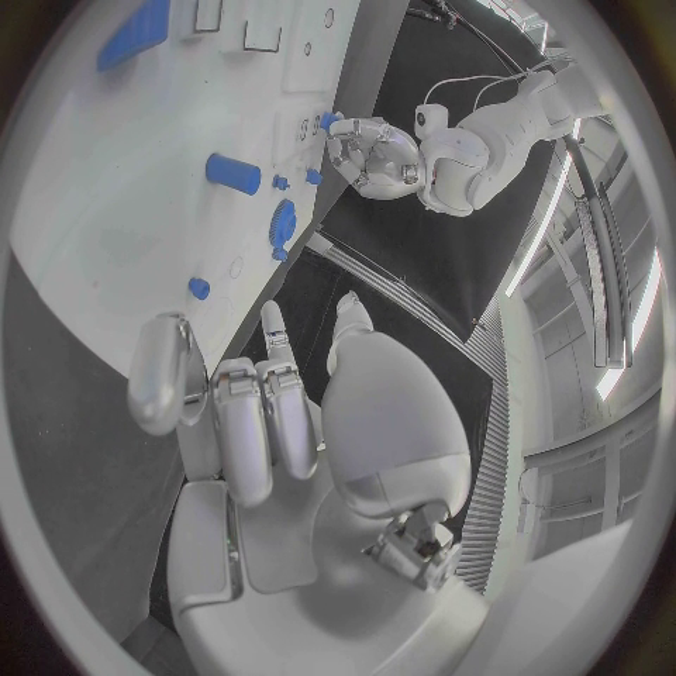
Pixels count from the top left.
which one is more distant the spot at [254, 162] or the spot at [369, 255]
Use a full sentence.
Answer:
Checking the spot at [254, 162] against the spot at [369, 255], the farther from the camera turns out to be the spot at [369, 255].
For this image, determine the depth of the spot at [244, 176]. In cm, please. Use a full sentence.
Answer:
The photo places the spot at [244, 176] at a depth of 9.8 centimetres.
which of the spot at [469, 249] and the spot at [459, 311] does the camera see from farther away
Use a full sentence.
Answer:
Of the spot at [469, 249] and the spot at [459, 311], the camera is farther from the spot at [459, 311].
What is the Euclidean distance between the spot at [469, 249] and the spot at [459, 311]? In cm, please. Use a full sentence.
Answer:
The spot at [459, 311] lies at a distance from the spot at [469, 249] of about 32.1 centimetres.
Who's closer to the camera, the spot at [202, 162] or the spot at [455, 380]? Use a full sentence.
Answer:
Weighing the spot at [202, 162] against the spot at [455, 380] for camera distance, the nearer is the spot at [202, 162].
